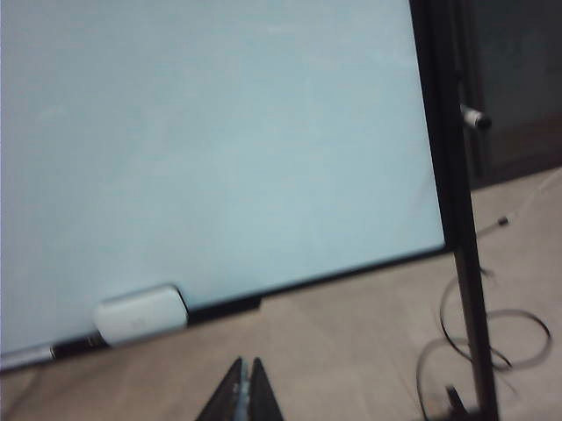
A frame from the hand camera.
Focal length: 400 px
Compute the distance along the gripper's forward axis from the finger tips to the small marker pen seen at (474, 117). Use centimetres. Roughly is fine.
roughly 38 cm

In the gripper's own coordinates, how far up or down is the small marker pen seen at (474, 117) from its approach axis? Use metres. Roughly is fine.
0.07 m down

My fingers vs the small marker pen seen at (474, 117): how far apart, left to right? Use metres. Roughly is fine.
0.21 m to the right

